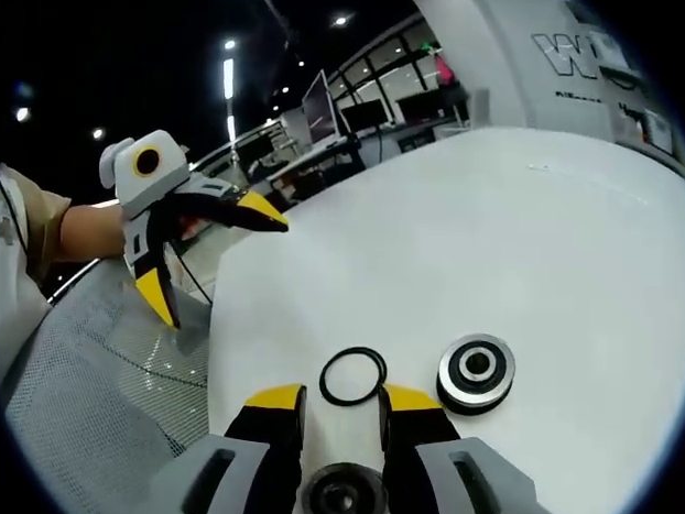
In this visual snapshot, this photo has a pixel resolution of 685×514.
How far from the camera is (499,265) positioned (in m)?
0.162

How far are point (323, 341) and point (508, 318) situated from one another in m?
0.139

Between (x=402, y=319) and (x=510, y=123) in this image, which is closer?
(x=402, y=319)

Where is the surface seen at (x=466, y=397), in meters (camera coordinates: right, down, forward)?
(0.058, 0.065, 0.082)

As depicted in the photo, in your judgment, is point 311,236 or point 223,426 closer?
point 223,426

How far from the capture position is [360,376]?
0.135m

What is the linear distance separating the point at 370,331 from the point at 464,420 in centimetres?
9.4

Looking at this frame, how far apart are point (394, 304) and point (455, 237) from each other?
0.103 m

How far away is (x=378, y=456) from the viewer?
0.086 m

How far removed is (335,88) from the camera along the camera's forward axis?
333.6 cm

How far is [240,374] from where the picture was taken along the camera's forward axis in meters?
0.171

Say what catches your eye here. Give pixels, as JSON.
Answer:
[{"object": "grey mesh chair", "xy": [88, 376]}, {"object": "ring", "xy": [324, 376]}]

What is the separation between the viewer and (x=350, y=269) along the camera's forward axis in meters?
0.244

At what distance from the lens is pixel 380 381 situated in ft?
0.411

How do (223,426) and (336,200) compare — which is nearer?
(223,426)

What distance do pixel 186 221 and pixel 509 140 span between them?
77.0cm

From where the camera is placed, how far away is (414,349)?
0.448 feet

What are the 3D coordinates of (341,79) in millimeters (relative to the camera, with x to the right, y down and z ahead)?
(-14, -3054, 3131)
